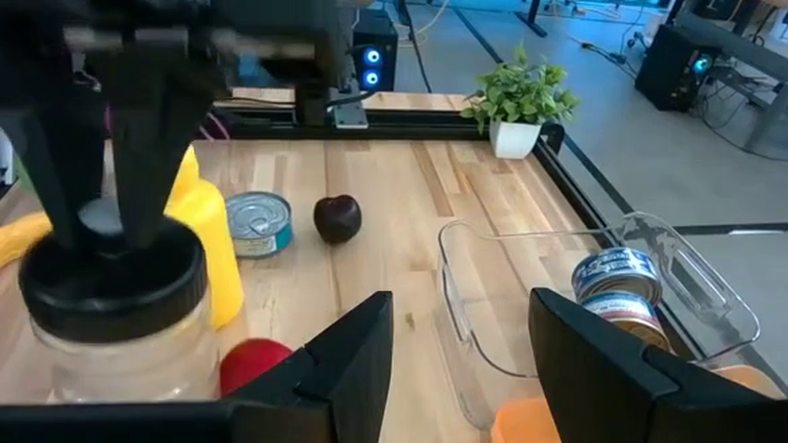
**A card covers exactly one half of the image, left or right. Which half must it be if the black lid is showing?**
right

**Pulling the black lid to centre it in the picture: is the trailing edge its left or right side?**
left

